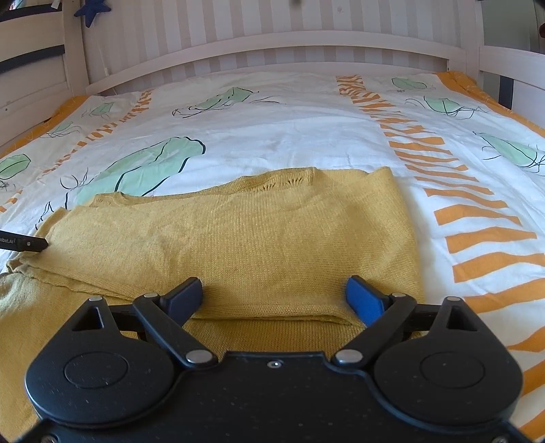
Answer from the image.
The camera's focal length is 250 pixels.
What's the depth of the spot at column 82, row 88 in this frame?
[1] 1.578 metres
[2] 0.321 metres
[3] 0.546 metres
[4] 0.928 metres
[4]
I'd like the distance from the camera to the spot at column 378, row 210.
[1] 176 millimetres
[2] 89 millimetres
[1]
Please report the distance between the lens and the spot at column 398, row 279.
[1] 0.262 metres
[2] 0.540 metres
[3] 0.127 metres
[3]
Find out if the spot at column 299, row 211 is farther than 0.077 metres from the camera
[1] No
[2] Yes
[2]
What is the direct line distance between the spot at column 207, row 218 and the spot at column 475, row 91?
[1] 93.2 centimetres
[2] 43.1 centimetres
[1]
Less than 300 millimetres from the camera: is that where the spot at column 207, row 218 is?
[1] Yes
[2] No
[1]
